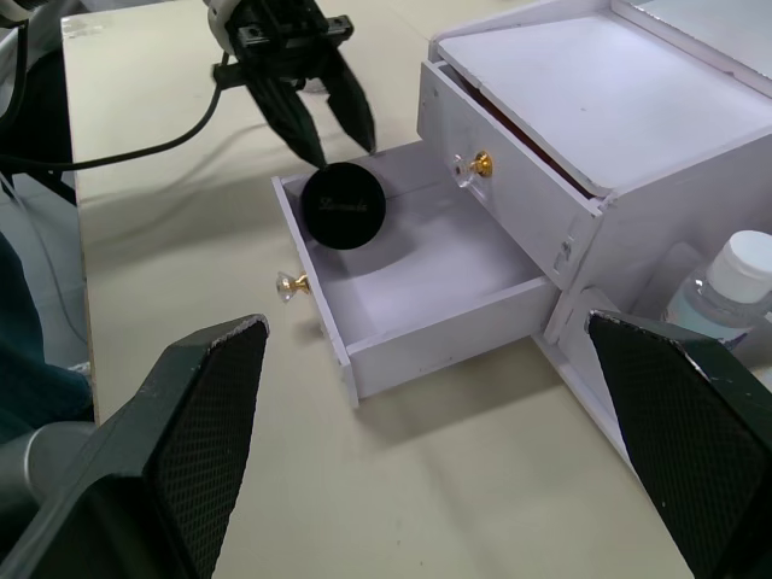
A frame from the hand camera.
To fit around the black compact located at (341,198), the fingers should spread 2 inches.
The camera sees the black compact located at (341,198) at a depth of 11 inches.
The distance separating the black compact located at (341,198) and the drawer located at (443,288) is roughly 3 inches.
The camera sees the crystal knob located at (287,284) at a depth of 11 inches.
